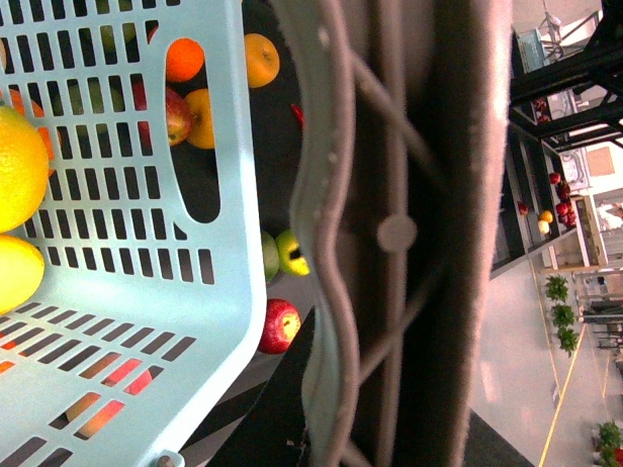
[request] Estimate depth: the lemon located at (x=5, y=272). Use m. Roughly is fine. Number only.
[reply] 0.26
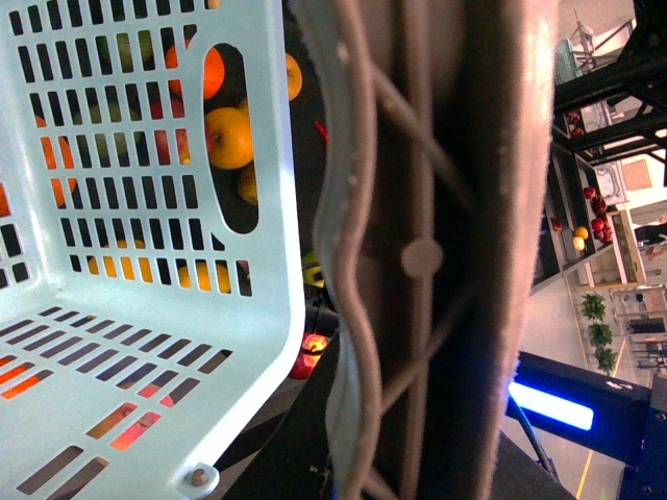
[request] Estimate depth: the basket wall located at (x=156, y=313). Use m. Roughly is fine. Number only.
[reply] 0.27
